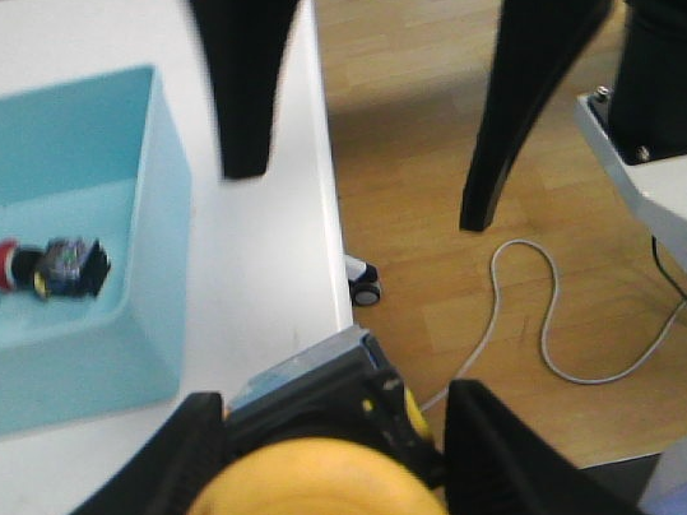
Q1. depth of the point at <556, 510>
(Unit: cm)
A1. Maybe 7.3 cm.

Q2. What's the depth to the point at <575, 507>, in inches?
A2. Estimated at 2.9 in.

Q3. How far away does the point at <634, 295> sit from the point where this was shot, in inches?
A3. That's 58.0 in.

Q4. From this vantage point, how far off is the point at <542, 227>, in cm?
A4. It's 163.8 cm away.

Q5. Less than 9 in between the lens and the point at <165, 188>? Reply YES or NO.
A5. NO

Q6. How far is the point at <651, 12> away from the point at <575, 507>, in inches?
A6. ~15.6 in

